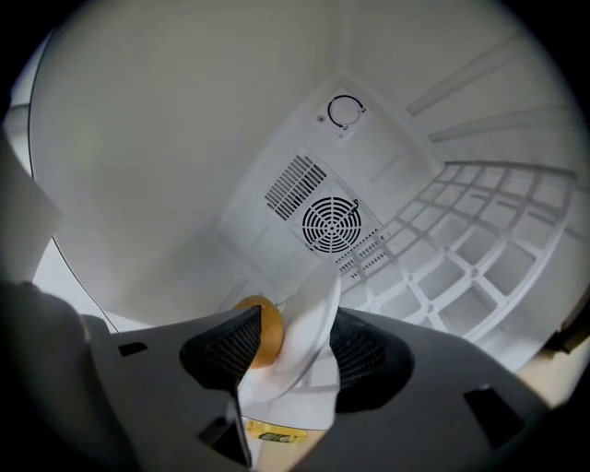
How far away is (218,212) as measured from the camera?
0.188 metres

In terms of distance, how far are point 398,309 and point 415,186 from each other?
20.3 cm

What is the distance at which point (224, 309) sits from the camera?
0.561 ft

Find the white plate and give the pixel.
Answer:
[308, 312]

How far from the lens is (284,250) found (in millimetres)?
207

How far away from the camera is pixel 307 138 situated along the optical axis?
0.143 metres

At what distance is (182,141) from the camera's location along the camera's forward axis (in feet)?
0.210

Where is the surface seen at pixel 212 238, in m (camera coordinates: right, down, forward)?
(-0.143, 0.000, 0.222)

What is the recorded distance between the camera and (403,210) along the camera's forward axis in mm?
145

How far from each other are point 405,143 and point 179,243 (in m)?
0.301

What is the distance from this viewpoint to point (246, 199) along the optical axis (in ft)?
0.618

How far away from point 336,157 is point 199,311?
254mm

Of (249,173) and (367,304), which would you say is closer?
(367,304)

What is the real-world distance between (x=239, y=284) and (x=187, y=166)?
0.614 ft

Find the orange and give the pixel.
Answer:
(268, 332)

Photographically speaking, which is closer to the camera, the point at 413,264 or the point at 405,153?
the point at 405,153

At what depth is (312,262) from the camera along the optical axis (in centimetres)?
20.4

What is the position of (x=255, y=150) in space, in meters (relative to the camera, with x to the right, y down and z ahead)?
(-0.046, -0.103, 0.146)

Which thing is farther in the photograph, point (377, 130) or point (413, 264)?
point (413, 264)
